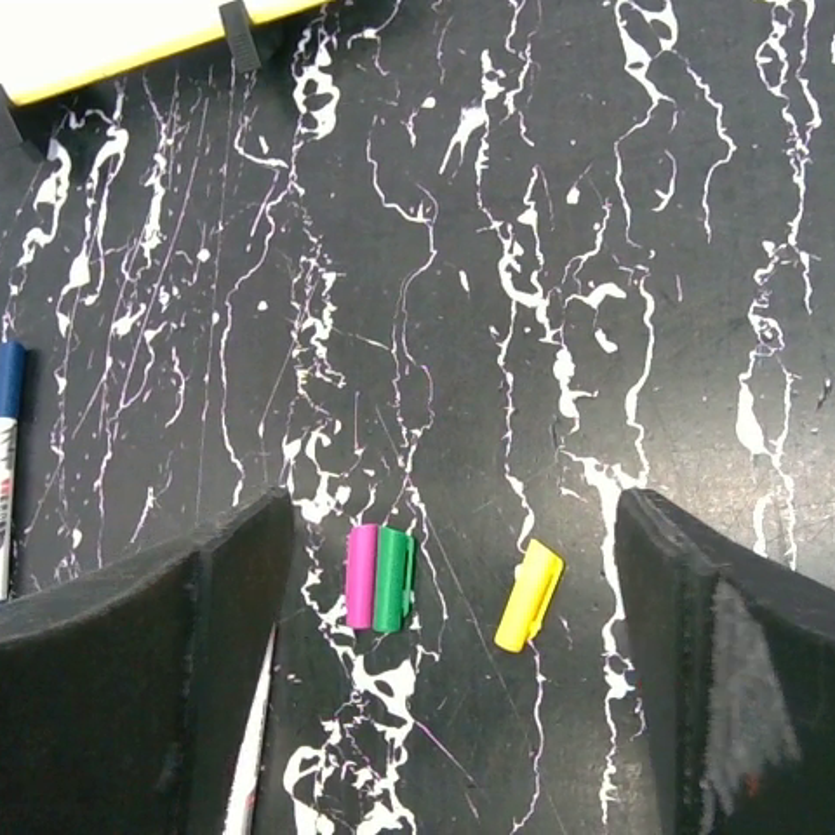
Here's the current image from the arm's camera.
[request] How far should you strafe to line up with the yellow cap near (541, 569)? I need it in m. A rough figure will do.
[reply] 0.03 metres right.
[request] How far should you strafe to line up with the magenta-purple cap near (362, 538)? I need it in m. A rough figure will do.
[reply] 0.04 metres left.
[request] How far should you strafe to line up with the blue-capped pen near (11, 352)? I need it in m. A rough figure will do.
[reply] 0.24 metres left.
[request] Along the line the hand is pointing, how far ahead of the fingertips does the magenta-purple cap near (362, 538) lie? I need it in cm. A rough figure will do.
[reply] 6 centimetres.
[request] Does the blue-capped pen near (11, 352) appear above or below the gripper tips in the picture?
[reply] Above.
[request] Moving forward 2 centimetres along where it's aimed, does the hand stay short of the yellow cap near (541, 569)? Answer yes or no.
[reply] Yes.
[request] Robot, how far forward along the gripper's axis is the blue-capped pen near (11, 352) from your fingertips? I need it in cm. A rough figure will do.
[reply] 18 centimetres.
